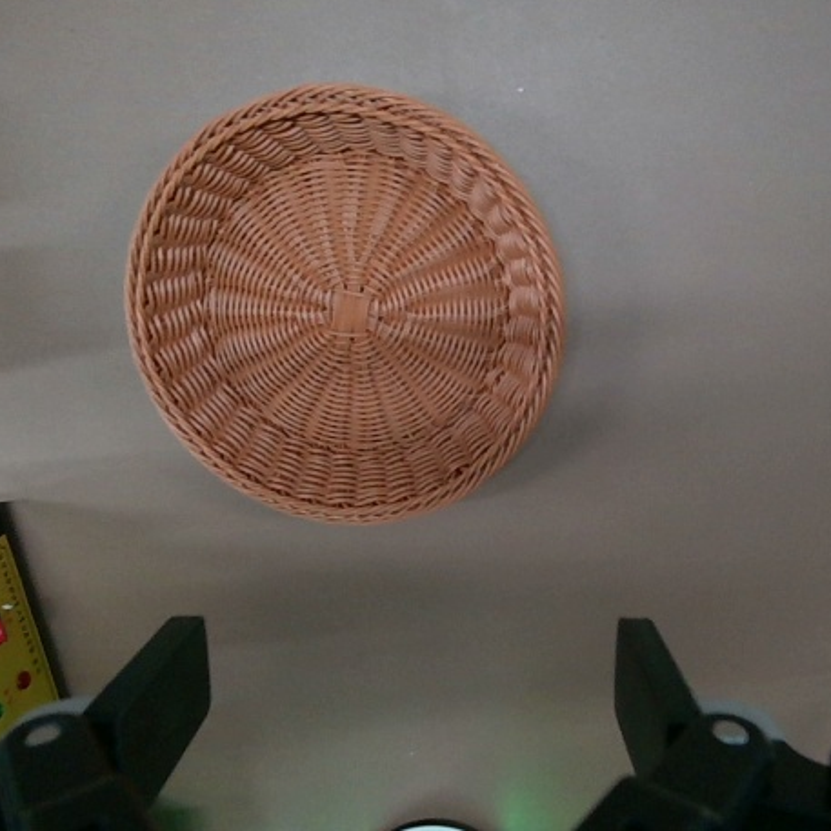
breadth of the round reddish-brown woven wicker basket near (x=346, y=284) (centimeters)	28.8
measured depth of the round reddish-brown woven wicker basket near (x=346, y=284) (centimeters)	50.0
